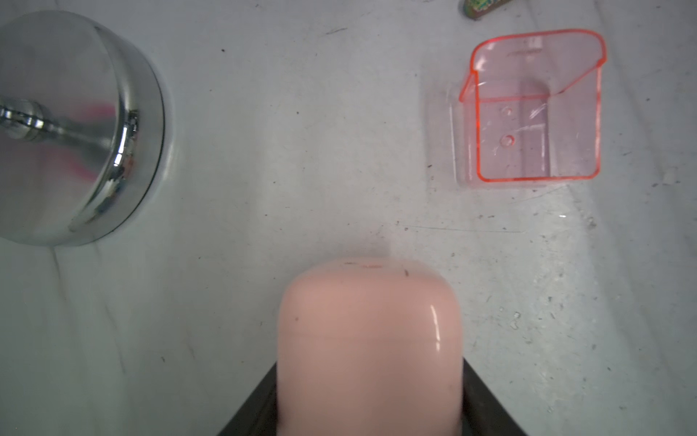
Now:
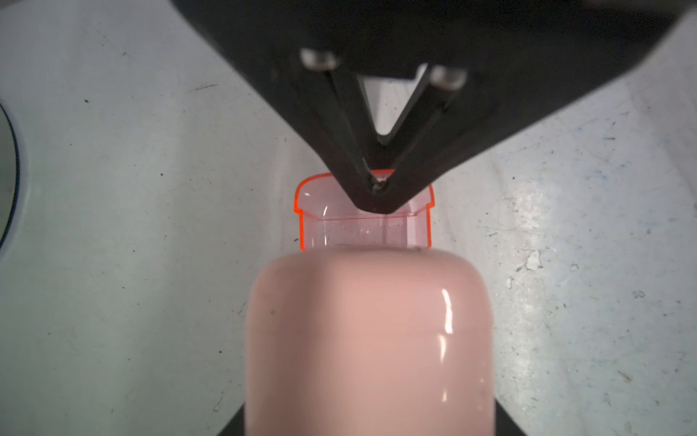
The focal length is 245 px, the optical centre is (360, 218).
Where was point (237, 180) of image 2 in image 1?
[370, 114]
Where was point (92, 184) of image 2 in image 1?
[232, 124]
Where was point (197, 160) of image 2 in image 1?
[331, 97]
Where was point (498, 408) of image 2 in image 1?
moved
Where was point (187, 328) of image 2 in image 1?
[327, 249]
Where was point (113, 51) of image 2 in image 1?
[246, 3]
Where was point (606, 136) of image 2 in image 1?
out of view
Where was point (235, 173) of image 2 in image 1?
[368, 108]
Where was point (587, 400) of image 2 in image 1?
out of view
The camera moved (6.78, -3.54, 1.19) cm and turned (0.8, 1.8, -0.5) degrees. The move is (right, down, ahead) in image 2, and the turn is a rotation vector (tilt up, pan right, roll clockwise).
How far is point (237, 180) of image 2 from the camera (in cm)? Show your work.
Same point in image 1: (370, 114)
Lens distortion: small
With the camera's turn undone = (370, 114) rotated by (-0.8, -1.8, 0.5) degrees = (363, 118)
Parallax in x = 363 - 237 = 126 px
Pixels from centre = 363 - 360 = 3 px
Depth = (focal length * move right - pixels from centre * move ahead) / parallax = (245 * 6.78 - 3 * 1.19) / 126 = (1661.1 - 3.57) / 126 = 1657.53 / 126 = 13.2 cm
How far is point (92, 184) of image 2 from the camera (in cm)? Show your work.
Same point in image 1: (232, 124)
Lens distortion: small
With the camera's turn undone = (232, 124) rotated by (-0.8, -1.8, 0.5) degrees = (224, 125)
Parallax in x = 224 - 92 = 132 px
Pixels from centre = 224 - 360 = -136 px
Depth = (focal length * move right - pixels from centre * move ahead) / parallax = (245 * 6.78 - (-136) * 1.19) / 132 = (1661.1 - (-161.84)) / 132 = 1822.94 / 132 = 13.8 cm
